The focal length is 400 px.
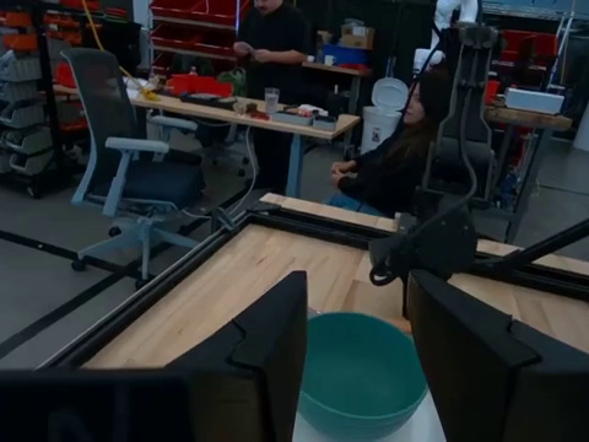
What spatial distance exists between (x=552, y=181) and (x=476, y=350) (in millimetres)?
5327

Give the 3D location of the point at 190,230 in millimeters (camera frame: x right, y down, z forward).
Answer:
(-648, 59, 2562)

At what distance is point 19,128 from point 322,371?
11.068 feet

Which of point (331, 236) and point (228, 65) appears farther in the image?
point (228, 65)

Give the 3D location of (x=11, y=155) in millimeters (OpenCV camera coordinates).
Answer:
(-2098, -488, 3107)

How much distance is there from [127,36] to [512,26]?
13.668ft

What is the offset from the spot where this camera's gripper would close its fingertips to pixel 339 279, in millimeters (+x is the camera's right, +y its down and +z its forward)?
(60, 82, 582)

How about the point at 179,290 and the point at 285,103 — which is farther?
the point at 285,103

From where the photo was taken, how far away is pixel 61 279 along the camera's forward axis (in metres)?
2.176

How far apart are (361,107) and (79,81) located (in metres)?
3.386

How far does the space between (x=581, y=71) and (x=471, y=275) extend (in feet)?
18.637

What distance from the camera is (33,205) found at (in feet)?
9.751

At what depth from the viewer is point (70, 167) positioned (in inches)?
134.78

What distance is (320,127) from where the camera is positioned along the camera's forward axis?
229.6cm

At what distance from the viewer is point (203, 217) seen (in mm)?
2635

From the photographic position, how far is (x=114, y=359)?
487 millimetres

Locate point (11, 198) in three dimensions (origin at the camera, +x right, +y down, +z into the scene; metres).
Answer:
(-2.076, -0.166, 3.071)

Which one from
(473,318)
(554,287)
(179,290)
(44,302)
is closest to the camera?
(473,318)

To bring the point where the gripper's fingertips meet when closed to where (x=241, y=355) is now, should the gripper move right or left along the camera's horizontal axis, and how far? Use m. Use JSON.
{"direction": "left", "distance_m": 0.027}

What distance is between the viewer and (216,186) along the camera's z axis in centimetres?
344.4

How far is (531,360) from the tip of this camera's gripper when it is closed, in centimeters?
5.4

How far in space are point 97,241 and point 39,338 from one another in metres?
0.903

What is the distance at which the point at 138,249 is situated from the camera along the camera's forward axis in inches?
98.87

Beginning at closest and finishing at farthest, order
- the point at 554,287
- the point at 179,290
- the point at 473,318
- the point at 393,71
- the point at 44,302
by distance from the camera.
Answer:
the point at 473,318 → the point at 179,290 → the point at 554,287 → the point at 44,302 → the point at 393,71

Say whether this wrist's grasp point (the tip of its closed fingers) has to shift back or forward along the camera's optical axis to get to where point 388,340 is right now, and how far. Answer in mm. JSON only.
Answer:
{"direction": "forward", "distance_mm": 340}

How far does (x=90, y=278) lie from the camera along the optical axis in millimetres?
2203

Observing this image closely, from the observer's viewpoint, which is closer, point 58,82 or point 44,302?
point 44,302
